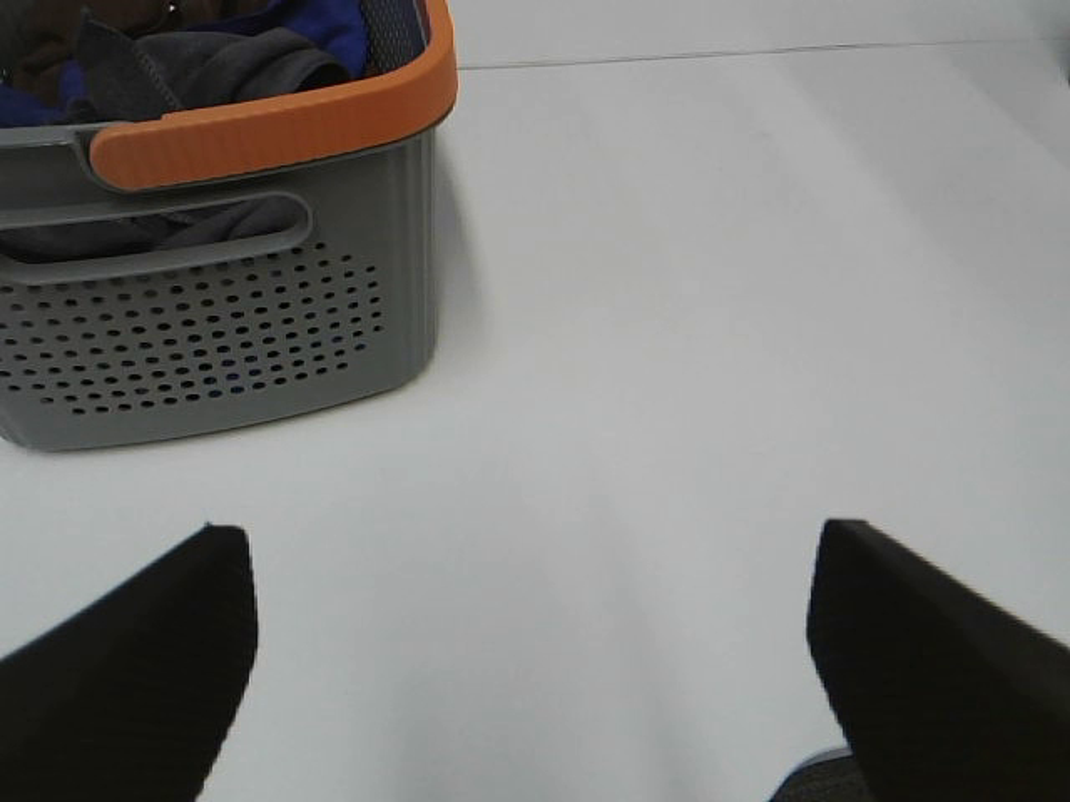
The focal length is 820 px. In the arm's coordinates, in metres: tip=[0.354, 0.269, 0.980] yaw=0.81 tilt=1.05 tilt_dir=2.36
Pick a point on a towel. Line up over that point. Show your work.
Towel: at (226, 71)
Where the gripper would land: below the image
Gap right in the image: about -0.161 m
Gap up in the image: about 0.366 m
Image right, in the arm's axes = (cos(yaw), sin(yaw)) = (cos(0.81), sin(0.81)) = (0.689, 0.724)
Image up, in the arm's axes = (-sin(yaw), cos(yaw)) = (-0.724, 0.689)
Move = gap right * image right + gap up * image up = -0.161 * (0.689, 0.724) + 0.366 * (-0.724, 0.689) = (-0.376, 0.136) m
New position = tip + move = (0.354, 0.269) + (-0.376, 0.136) = (-0.022, 0.405) m
Distance to move = sqrt((-0.376)^2 + 0.136^2) = 0.400 m
Lined up before the move (within 0.02 m)? 0.400 >= 0.02, so no
